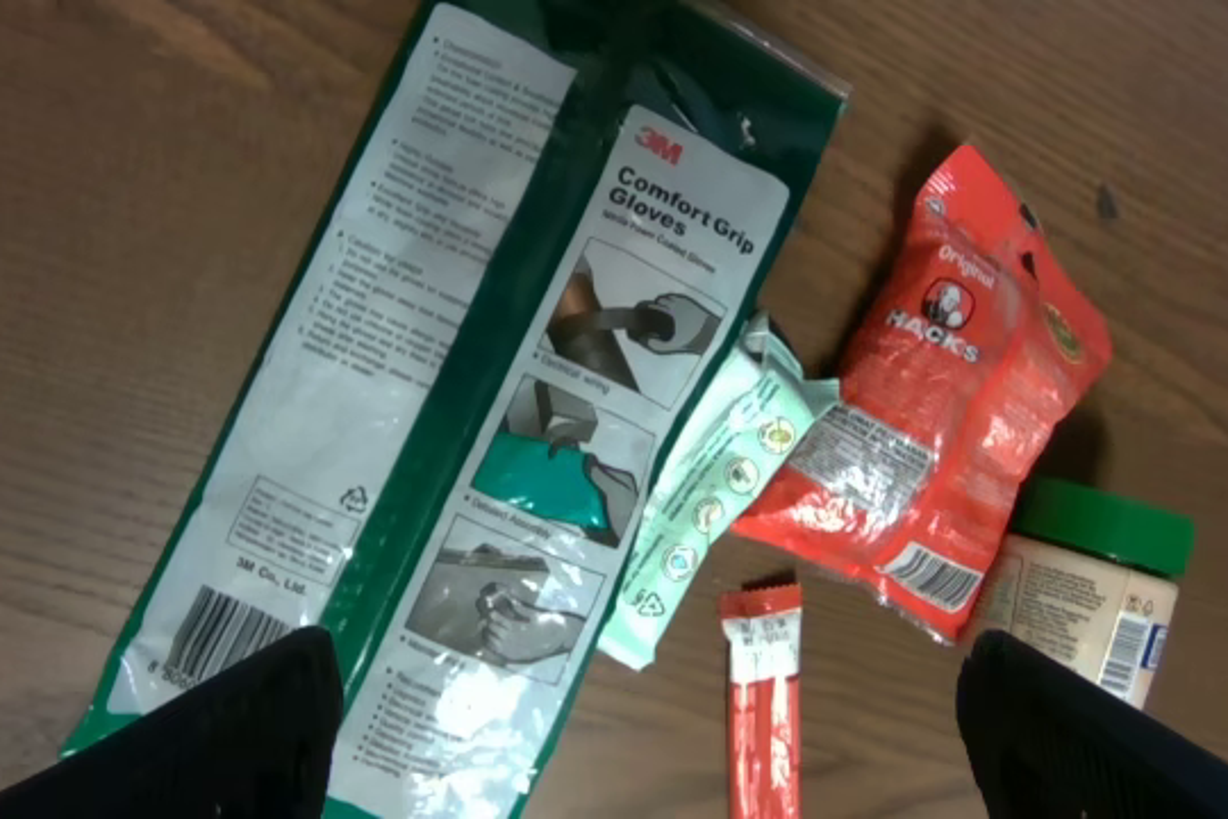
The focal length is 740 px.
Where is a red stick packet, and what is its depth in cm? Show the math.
Pixel: (760, 697)
Opposite edges: (726, 696), (799, 696)
Size in the image = 799 - 726 = 73 px
Real size ≈ 2.9 cm
Depth = focal length * real size / size in the image = 740 * 2.9 / 73 = 29.4 cm
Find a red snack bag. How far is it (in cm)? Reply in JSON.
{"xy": [947, 390], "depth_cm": 26.2}
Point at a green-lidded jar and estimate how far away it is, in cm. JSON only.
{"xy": [1083, 578], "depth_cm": 26.5}
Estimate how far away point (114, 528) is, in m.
0.23
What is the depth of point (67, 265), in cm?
21.7
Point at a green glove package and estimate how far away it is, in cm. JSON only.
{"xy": [480, 342], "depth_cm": 23.0}
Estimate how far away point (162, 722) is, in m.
0.07
